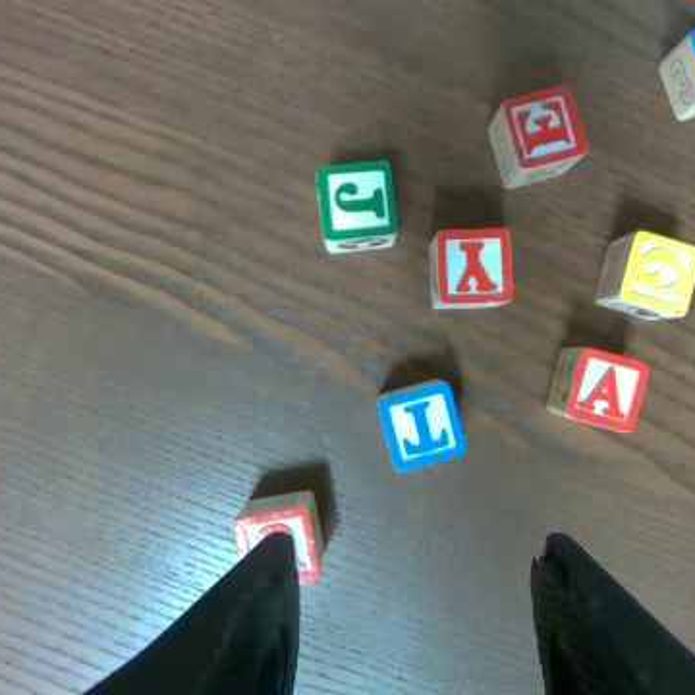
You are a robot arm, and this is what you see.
<question>Exceeds 5 cm in width: the green-lettered block at (354, 184)?</question>
<answer>no</answer>
<question>Jaw opening for the yellow block at (663, 263) in cm?</question>
<answer>2.9 cm</answer>
<question>How far away does the green-lettered block at (354, 184) sit from the point where this was shot in cm?</question>
<answer>25.1 cm</answer>
<question>At what distance from the camera does the yellow block at (663, 263) appear in cm?</question>
<answer>26.0 cm</answer>
